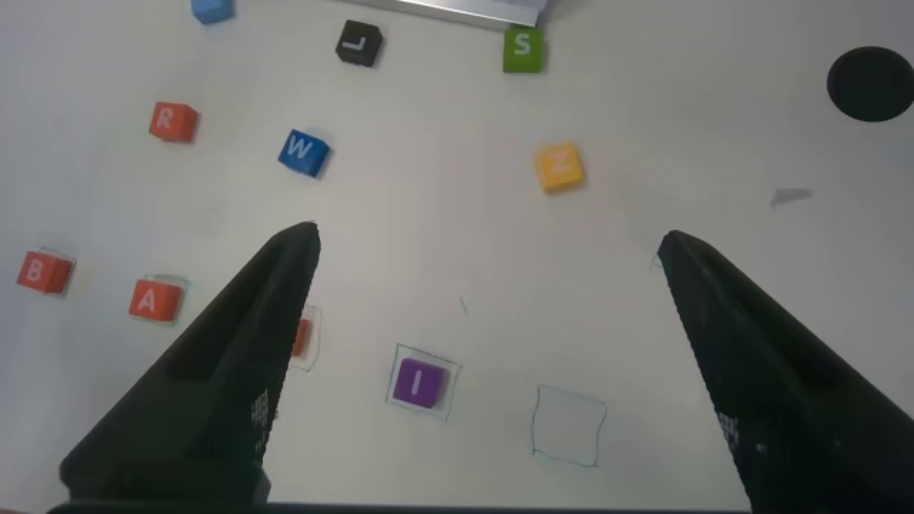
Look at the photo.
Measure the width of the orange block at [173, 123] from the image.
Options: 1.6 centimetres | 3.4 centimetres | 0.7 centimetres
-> 3.4 centimetres
